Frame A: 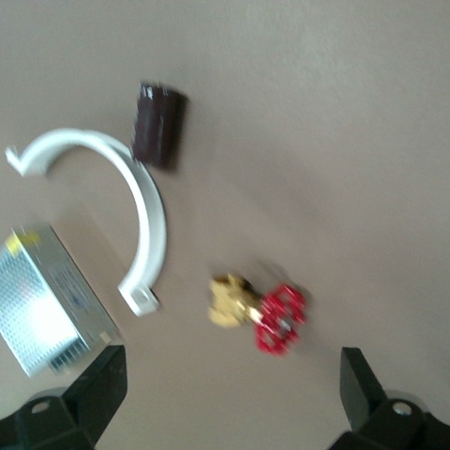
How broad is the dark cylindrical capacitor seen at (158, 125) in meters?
Something like 0.037 meters.
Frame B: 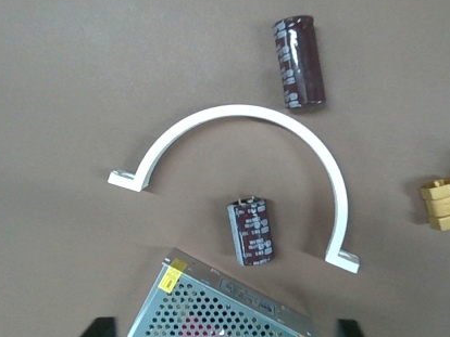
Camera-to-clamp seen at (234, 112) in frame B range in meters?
Depth: 0.304 meters.
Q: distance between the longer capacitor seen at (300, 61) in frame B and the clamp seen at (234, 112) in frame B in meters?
About 0.058 meters.
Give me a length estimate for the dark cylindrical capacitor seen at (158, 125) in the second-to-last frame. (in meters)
Around 0.061 meters long.
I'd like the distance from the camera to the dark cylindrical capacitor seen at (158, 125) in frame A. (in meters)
About 0.276 meters from the camera.
